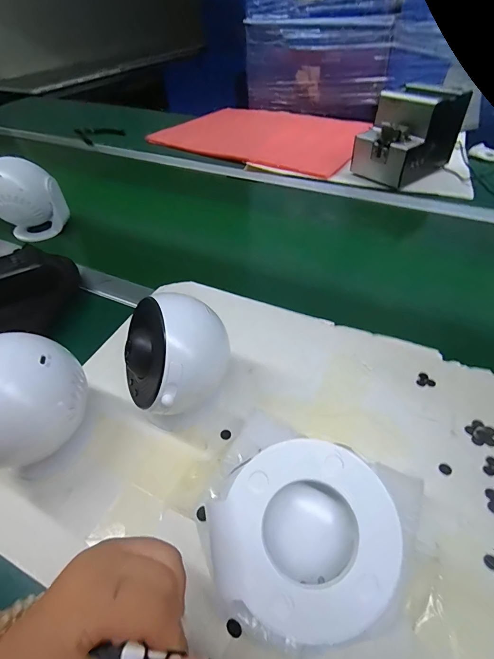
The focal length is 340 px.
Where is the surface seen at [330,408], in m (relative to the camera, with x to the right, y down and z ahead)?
(0.084, 0.080, 0.346)

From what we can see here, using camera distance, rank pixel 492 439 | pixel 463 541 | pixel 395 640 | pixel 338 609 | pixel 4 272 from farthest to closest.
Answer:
pixel 4 272
pixel 492 439
pixel 463 541
pixel 395 640
pixel 338 609

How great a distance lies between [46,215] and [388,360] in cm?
58.5

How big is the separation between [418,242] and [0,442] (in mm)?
1236

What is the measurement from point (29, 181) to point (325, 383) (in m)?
0.552

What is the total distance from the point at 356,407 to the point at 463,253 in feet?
3.338

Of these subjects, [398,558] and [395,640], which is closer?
[398,558]

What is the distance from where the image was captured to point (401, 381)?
0.365 metres

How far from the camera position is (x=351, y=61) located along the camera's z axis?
91.9cm

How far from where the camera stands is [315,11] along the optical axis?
0.887 m

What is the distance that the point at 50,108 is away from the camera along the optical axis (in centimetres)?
124.3

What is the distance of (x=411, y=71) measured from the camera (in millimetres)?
903

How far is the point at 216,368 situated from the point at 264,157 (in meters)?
0.820

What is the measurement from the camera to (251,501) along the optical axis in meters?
0.177

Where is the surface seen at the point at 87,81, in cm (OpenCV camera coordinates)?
(-72.3, -112.6, 156.7)

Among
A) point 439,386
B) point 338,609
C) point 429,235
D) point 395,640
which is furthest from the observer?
point 429,235

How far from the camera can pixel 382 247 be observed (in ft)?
3.953

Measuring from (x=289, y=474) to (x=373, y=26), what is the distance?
110.4 centimetres

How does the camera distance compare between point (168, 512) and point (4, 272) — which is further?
point (4, 272)

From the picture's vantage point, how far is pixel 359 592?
0.159m

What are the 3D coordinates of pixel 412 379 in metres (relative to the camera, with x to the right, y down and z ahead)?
(0.176, 0.053, 0.368)

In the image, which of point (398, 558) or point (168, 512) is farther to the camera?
point (168, 512)

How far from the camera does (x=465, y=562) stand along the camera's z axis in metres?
0.253
